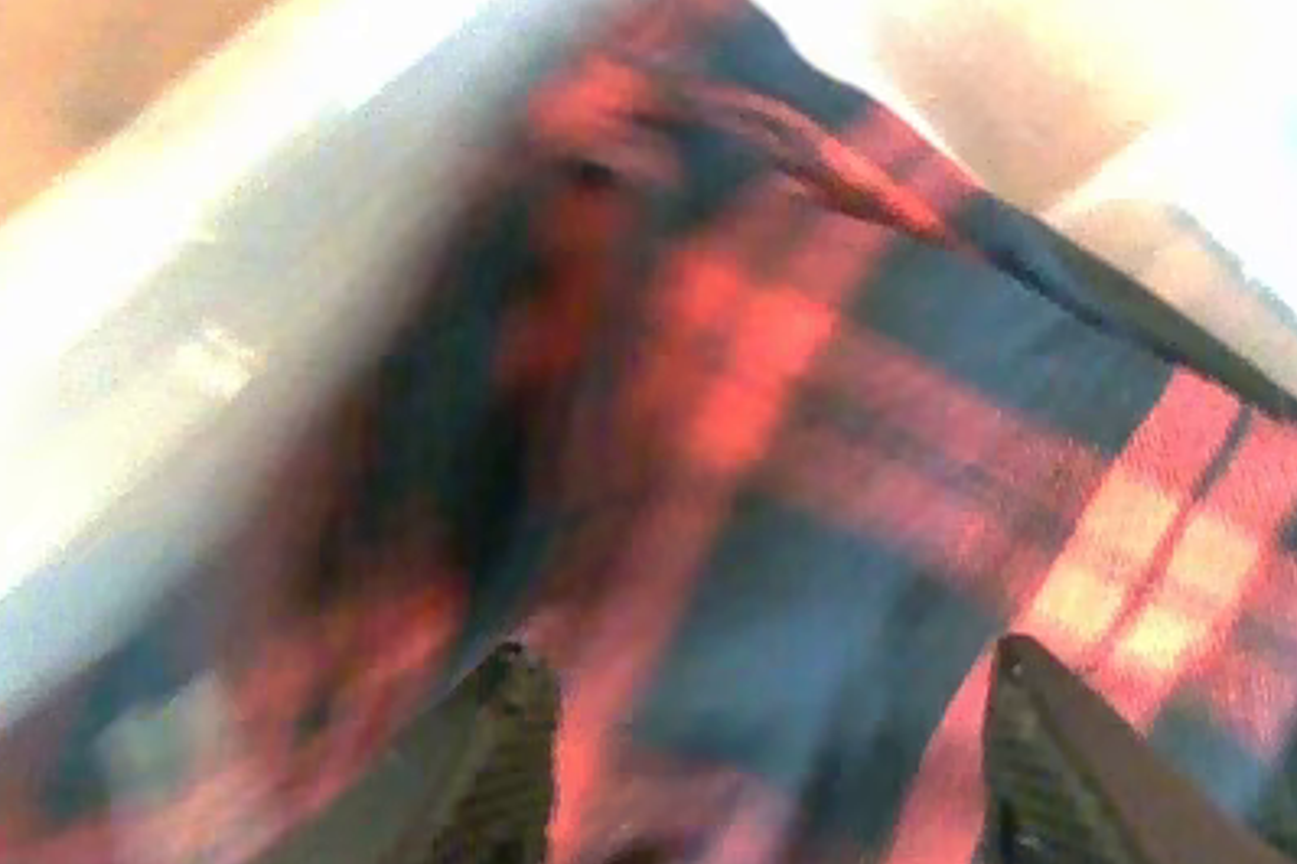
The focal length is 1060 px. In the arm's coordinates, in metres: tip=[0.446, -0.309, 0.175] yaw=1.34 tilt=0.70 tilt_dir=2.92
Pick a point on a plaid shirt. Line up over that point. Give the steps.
Plaid shirt: pixel (777, 435)
Where the gripper would land: (740, 643)
Gap right in the picture ≈ 0.006 m
Gap up in the picture ≈ 0.032 m
Picture right, in the arm's axes = (cos(yaw), sin(yaw)) = (cos(1.34), sin(1.34)) = (0.229, 0.973)
Picture up, in the arm's axes = (-sin(yaw), cos(yaw)) = (-0.973, 0.229)
Move = gap right · picture right + gap up · picture up = 0.006 · (0.229, 0.973) + 0.032 · (-0.973, 0.229) = (-0.030, 0.013) m
Goal = tip + move = (0.446, -0.309) + (-0.030, 0.013) = (0.416, -0.296) m
Length of the move = √((-0.030)² + 0.013²) = 0.033 m
Lined up before moving (within 0.02 m)? 0.033 ≥ 0.02, so no
